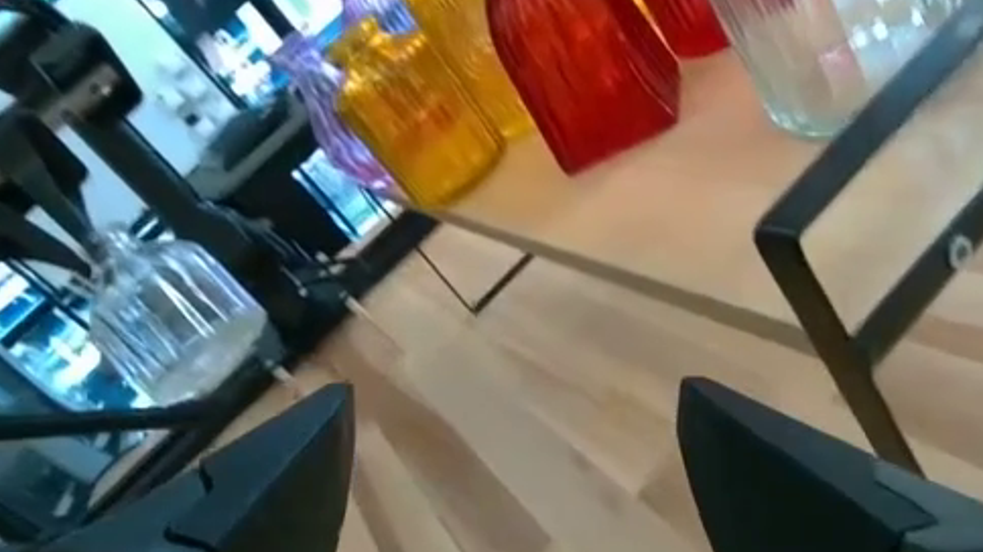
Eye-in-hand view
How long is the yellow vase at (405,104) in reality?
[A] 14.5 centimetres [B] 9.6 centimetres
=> B
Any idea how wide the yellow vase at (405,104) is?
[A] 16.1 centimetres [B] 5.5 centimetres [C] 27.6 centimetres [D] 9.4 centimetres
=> B
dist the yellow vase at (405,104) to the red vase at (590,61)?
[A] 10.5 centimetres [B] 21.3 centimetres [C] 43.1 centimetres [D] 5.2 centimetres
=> A
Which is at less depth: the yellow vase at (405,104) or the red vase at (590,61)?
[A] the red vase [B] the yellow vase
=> A
